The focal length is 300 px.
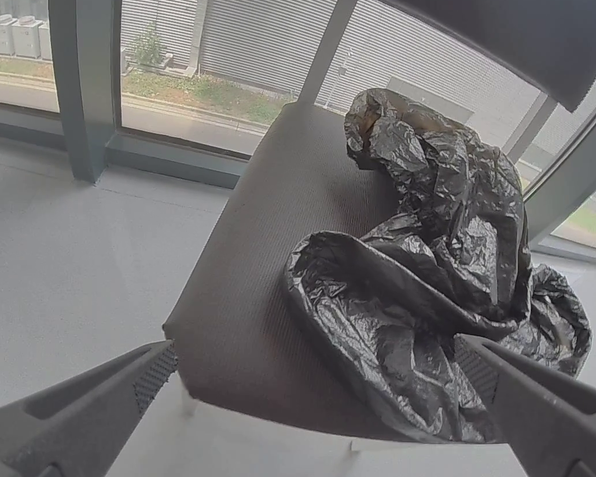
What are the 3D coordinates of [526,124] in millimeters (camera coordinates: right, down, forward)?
(346, -162, 358)

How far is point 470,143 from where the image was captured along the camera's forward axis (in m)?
0.22

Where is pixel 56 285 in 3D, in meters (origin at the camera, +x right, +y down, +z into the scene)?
(-0.494, 0.110, 0.518)

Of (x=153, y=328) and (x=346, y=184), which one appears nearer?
(x=346, y=184)

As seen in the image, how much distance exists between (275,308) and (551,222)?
1.15 m

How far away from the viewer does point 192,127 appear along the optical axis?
0.74 m

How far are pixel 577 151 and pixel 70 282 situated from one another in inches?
59.39

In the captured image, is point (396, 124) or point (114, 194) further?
point (114, 194)

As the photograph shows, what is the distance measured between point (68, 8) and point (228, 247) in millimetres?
541

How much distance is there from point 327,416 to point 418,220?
0.466ft

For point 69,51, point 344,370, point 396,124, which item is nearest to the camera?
point 344,370

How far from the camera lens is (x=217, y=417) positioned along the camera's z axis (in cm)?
50.4

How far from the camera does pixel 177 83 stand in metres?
0.64

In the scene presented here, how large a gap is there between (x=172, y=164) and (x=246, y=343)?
0.69m

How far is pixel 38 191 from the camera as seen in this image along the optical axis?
600mm

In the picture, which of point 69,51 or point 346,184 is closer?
point 346,184

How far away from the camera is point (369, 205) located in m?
0.28

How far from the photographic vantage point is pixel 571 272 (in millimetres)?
1207

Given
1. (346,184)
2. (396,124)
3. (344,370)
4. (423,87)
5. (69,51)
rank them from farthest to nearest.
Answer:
(423,87)
(69,51)
(346,184)
(396,124)
(344,370)

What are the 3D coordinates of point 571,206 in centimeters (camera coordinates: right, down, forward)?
(95.3, -7.9, 80.4)

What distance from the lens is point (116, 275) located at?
1.911ft

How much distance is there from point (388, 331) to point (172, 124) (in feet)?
2.52

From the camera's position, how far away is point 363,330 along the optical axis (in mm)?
192
